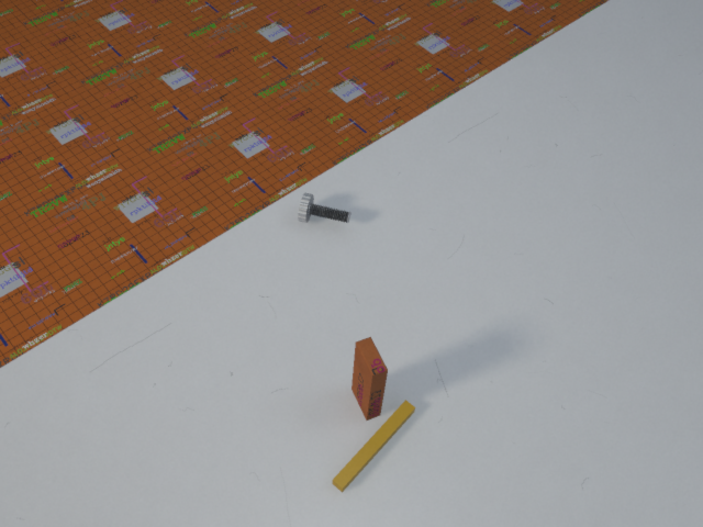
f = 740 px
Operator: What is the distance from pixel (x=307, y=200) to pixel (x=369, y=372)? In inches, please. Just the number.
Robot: 7.3
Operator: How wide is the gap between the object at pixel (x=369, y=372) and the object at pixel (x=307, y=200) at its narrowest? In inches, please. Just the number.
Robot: 5.5
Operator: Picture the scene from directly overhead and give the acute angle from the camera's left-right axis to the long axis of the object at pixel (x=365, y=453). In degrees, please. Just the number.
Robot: 49
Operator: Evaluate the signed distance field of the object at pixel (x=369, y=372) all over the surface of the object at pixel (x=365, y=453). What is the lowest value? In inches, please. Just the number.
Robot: 0.3
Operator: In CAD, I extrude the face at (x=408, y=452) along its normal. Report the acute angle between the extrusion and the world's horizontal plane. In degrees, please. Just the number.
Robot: 90
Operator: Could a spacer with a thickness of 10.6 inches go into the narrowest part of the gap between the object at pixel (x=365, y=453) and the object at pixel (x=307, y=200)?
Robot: No
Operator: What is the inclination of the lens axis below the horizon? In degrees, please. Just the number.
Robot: 54
